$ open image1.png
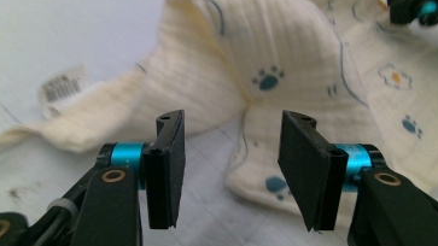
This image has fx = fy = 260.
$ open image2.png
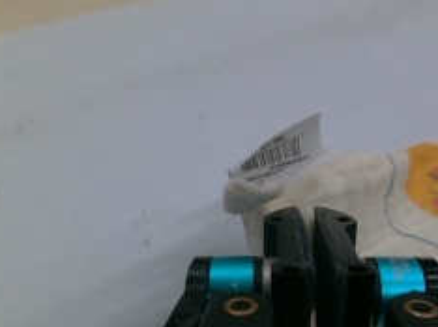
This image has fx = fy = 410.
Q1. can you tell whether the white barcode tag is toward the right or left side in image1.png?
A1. Left.

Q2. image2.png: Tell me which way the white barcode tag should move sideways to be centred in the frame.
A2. Left.

